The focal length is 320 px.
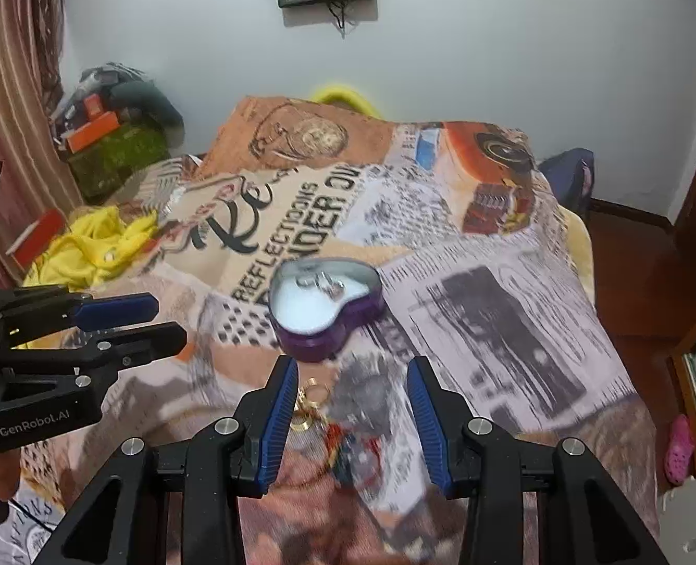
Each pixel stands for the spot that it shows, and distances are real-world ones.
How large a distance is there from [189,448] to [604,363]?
30.1cm

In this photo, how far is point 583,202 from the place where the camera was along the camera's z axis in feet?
3.578

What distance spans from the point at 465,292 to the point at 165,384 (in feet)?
0.896

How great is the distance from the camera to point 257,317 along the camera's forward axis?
294 mm

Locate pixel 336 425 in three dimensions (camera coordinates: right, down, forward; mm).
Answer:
(-8, 99, 207)

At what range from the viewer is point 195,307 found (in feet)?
0.943

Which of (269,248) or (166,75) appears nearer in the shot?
(269,248)

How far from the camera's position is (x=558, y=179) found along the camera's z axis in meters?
1.120

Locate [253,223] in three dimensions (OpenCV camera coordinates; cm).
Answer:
(-12.2, -7.6, 39.9)

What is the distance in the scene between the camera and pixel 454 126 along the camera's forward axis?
0.716 metres

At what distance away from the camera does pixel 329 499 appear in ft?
0.540

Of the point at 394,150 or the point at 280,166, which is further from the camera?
the point at 394,150

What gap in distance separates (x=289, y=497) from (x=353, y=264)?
0.204 meters

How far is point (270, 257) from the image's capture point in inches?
14.15

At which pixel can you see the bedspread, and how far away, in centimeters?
(515, 307), 26.6 centimeters

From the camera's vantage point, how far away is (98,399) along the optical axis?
9.2 centimetres

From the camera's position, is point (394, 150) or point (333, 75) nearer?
point (394, 150)

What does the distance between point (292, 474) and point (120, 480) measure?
0.497 feet
